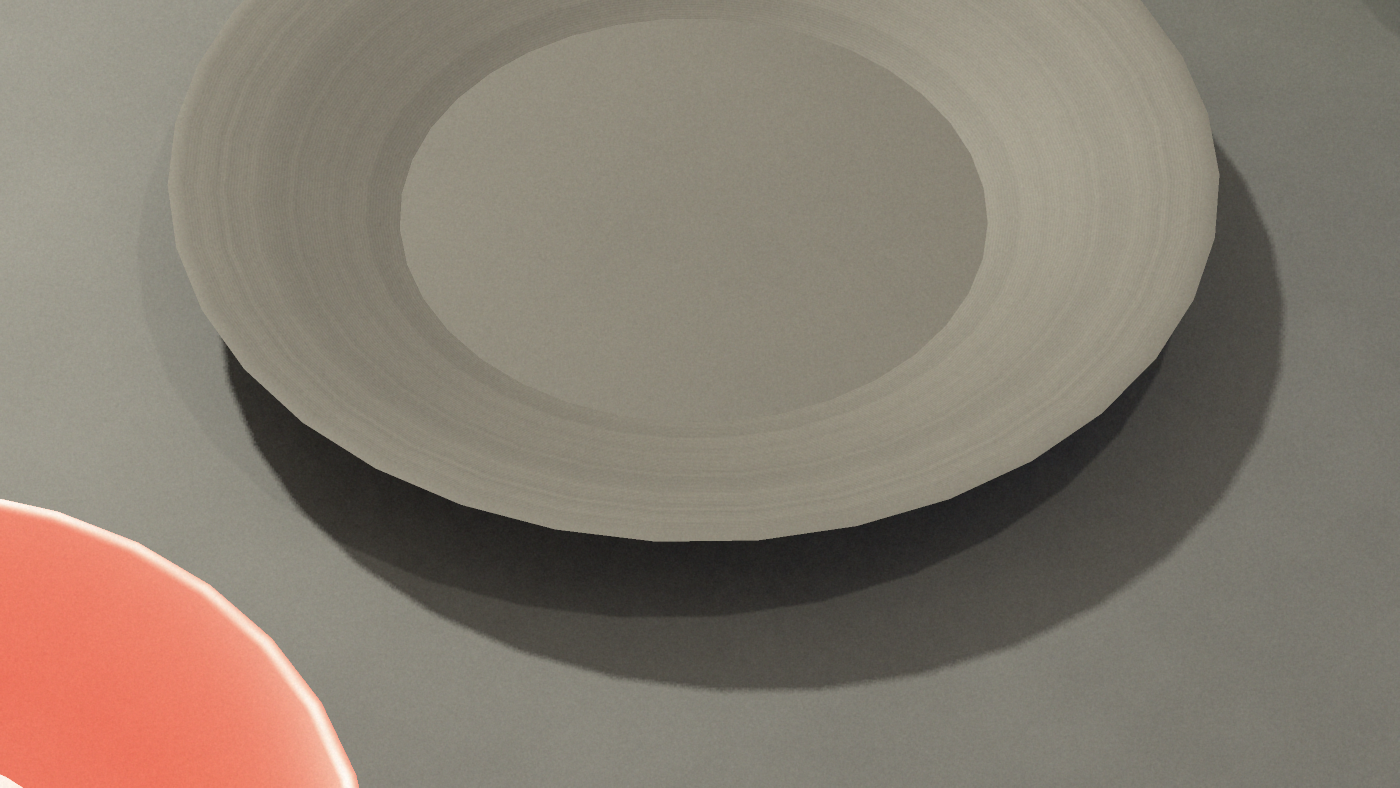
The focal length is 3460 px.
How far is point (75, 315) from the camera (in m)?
0.67
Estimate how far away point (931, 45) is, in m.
0.72
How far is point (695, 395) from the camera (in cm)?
65.5
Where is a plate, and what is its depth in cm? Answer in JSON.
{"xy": [694, 243], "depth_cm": 68.4}
